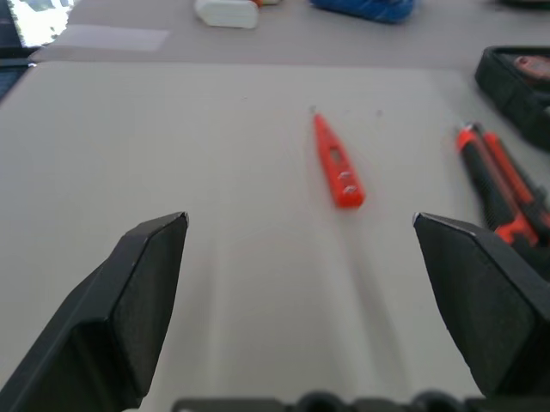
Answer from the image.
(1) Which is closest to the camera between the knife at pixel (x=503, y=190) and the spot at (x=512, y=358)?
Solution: It's the spot at (x=512, y=358).
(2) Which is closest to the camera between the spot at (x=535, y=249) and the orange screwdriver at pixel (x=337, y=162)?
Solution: It's the spot at (x=535, y=249).
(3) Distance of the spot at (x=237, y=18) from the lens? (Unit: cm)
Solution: The camera is 38.6 cm from the spot at (x=237, y=18).
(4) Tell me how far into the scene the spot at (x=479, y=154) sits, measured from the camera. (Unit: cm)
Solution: Approximately 23.1 cm.
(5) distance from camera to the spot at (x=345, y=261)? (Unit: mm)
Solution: Approximately 176 mm.
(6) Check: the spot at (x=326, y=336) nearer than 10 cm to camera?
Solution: no
